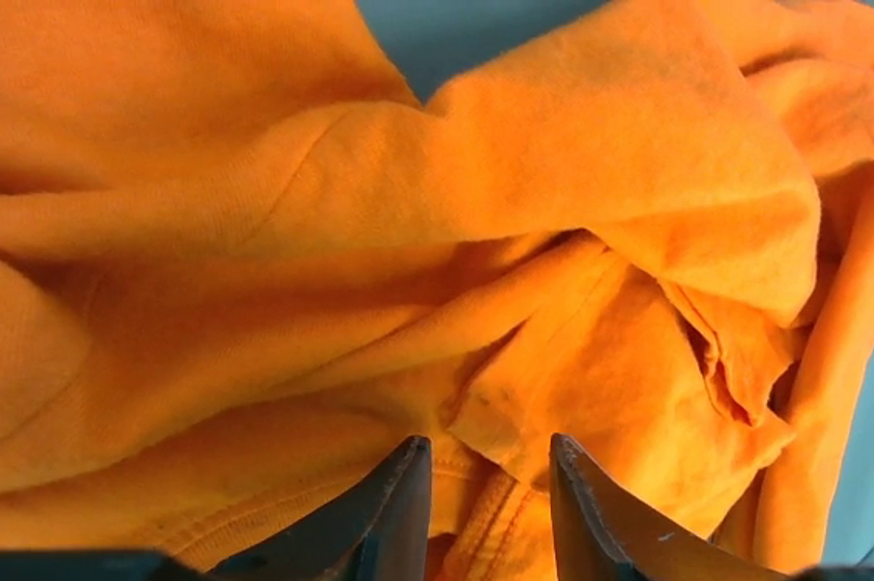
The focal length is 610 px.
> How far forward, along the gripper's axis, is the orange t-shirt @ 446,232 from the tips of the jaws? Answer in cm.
~0.6 cm.
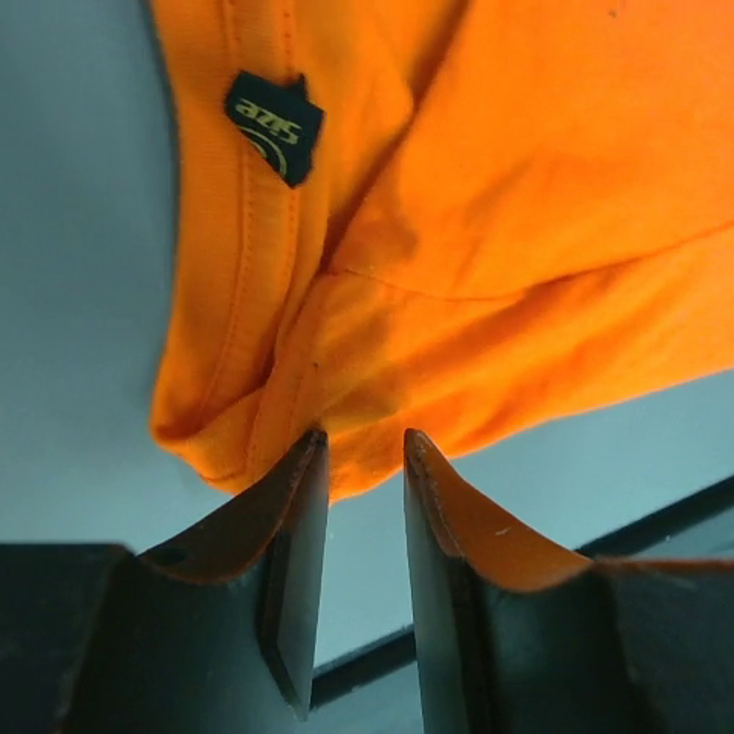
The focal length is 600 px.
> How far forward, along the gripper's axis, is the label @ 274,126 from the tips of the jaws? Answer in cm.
~0.9 cm.
